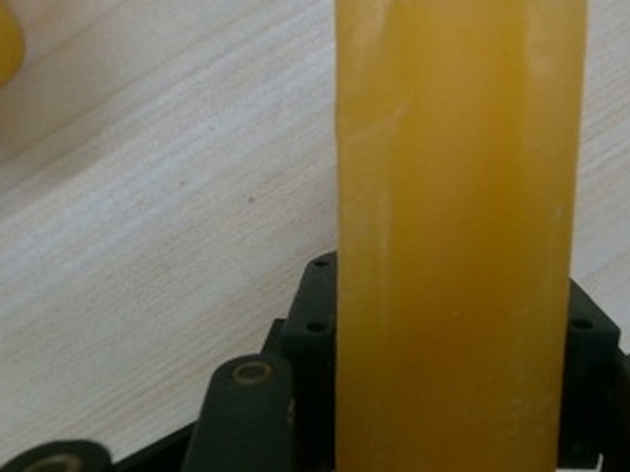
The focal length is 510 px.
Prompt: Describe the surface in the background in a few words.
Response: pale wood-grain surface

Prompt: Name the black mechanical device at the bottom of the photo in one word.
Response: gripper

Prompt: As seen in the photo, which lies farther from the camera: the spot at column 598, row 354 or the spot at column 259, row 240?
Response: The spot at column 259, row 240

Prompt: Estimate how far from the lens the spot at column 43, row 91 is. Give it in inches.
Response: 6.1 inches

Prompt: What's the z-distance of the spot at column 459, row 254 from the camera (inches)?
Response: 2.4 inches

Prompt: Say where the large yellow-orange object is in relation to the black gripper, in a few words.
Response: between the gripper's jaws

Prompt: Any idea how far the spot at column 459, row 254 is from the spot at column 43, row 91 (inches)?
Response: 5.5 inches

